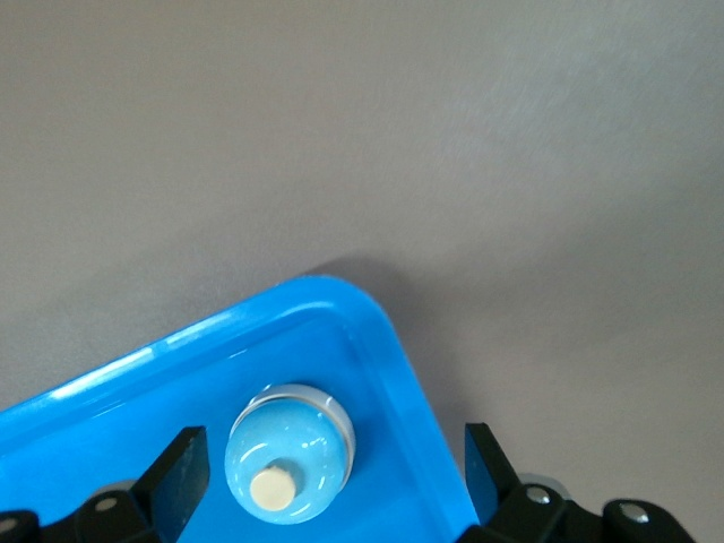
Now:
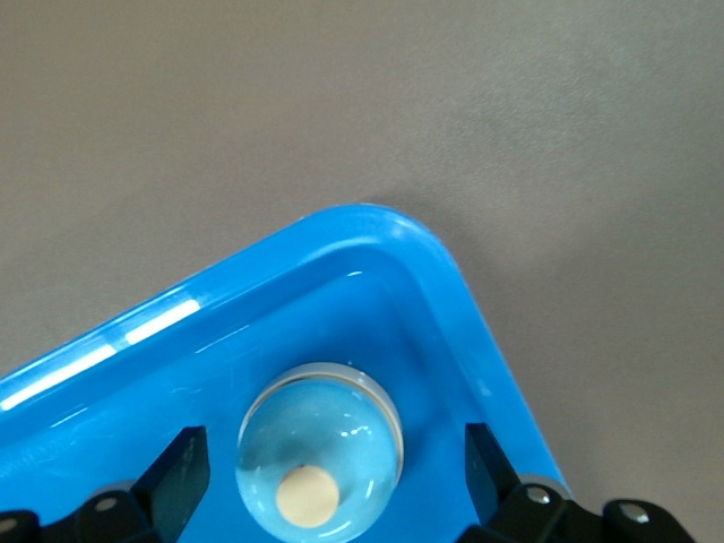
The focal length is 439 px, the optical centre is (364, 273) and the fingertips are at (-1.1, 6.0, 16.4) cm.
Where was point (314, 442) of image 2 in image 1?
[282, 449]
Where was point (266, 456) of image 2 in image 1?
[246, 457]
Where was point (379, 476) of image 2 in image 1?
[330, 475]
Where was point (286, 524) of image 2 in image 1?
[258, 508]
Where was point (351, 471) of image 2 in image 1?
[308, 470]
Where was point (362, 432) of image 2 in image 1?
[319, 443]
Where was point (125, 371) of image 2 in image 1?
[152, 379]
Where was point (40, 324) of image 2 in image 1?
[82, 340]
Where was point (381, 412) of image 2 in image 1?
[337, 427]
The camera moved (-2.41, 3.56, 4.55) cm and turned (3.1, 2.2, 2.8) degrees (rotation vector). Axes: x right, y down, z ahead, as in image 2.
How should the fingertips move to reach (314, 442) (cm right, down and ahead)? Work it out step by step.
In image 1: (282, 449)
Lens distortion: small
With the camera's turn undone = (282, 449) rotated by (-3.1, -2.2, -2.8) degrees = (272, 483)
Disparity in x = 272 - 314 = -42 px
Pixels from centre = 272 - 364 = -92 px
Depth = (focal length · move right - pixels from centre · move ahead) / disparity = (439 · (-2.41) - (-92) · 4.55) / (-42) = (-1057.99 - (-418.6)) / (-42) = -639.39 / (-42) = 15.2 cm
Right of the camera = (x - centre x) · depth / focal length = (314 - 364) · 15.2 / 439 = -1.7 cm
Down from the camera = (y - centre y) · depth / focal length = (442 - 273) · 15.2 / 439 = 5.9 cm
From the fingertips = (right, down, depth) - fingertips = (-1.7, 5.9, 15.2) - (-1.1, 6.0, 16.4) = (-0.6, -0.1, -1.2) cm
Would the fingertips close on that exact spot? yes
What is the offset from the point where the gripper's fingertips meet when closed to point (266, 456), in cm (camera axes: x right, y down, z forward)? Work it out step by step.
In image 1: (246, 457)
Lens distortion: small
With the camera's turn undone = (246, 457) rotated by (-3.1, -2.2, -2.8) degrees = (235, 494)
Disparity in y = 494 - 456 = 38 px
Pixels from centre = 494 - 273 = 221 px
Depth = (focal length · move down - pixels from centre · move ahead) / disparity = (439 · 3.56 - 221 · 4.55) / 38 = (1562.84 - 1005.55) / 38 = 557.29 / 38 = 14.7 cm
Right of the camera = (x - centre x) · depth / focal length = (266 - 364) · 14.7 / 439 = -3.3 cm
Down from the camera = (y - centre y) · depth / focal length = (456 - 273) · 14.7 / 439 = 6.1 cm
From the fingertips = (right, down, depth) - fingertips = (-3.3, 6.1, 14.7) - (-1.1, 6.0, 16.4) = (-2.2, 0.1, -1.7) cm
Would the fingertips close on that exact spot? maybe
